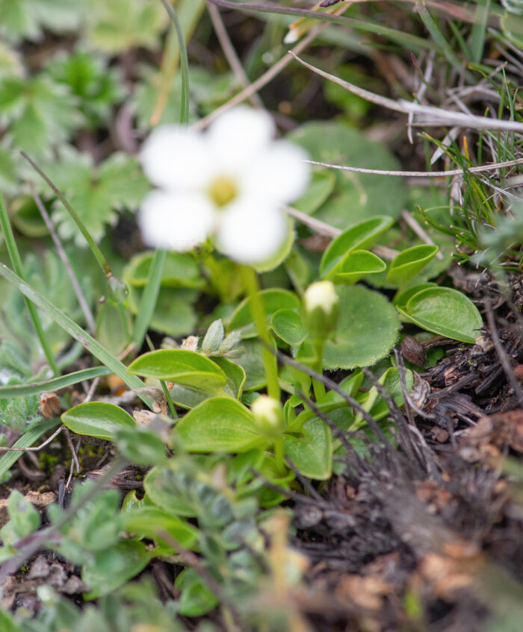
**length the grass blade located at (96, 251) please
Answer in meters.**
0.032

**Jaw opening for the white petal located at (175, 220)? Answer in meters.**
0.010

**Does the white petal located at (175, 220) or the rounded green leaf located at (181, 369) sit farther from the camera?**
rounded green leaf

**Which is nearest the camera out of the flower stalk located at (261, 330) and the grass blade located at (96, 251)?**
flower stalk

